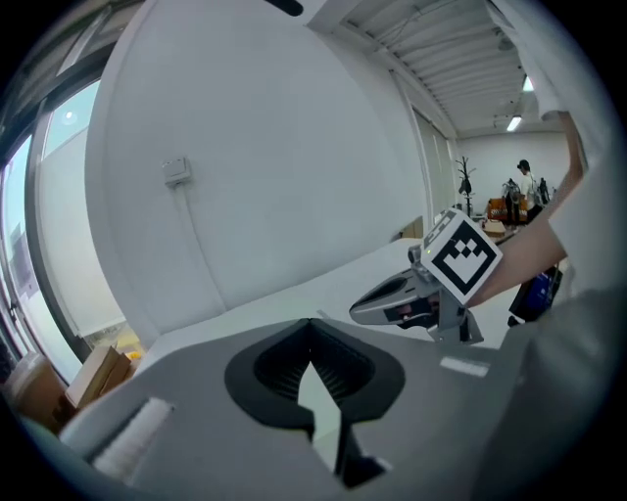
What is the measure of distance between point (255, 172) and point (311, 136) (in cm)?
31.6

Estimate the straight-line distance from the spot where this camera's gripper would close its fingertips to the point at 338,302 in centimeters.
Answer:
28.9

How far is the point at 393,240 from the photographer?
3.233 ft

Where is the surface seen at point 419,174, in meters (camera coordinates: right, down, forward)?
(1.127, -0.751, 1.234)

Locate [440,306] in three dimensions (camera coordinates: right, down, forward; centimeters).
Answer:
(12.7, 5.9, 11.1)

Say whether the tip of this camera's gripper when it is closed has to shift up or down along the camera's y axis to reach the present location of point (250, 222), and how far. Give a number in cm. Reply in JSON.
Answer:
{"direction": "up", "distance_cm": 14.1}

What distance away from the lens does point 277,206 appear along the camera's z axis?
0.54 meters

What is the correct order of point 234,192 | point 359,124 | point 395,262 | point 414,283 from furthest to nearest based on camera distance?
point 359,124, point 395,262, point 234,192, point 414,283

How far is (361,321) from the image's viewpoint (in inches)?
7.23

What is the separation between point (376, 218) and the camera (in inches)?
33.61

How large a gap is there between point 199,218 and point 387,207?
1.02 metres

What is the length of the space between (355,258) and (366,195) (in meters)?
0.37

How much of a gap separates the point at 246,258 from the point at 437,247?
526 mm

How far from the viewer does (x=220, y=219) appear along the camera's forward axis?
448 millimetres

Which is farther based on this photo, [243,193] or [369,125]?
[369,125]

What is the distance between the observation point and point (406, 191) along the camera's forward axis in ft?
3.44

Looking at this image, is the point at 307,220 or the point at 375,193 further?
the point at 375,193

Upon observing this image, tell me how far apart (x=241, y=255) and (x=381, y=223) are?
2.697ft

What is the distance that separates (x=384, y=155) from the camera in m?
0.86

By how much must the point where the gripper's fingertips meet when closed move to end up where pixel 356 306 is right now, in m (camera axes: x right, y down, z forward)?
(0.056, 0.032, 0.086)

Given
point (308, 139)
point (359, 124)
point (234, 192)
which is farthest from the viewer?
point (359, 124)

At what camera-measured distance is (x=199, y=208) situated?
409 mm

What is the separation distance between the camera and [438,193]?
7.138 feet

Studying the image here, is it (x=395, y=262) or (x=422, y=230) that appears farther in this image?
(x=422, y=230)

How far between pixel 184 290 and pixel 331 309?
482 millimetres

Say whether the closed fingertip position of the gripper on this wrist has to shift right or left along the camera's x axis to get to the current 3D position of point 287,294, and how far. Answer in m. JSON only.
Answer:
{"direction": "left", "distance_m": 0.084}

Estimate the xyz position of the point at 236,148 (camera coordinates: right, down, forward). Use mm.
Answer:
(-264, -353, 436)
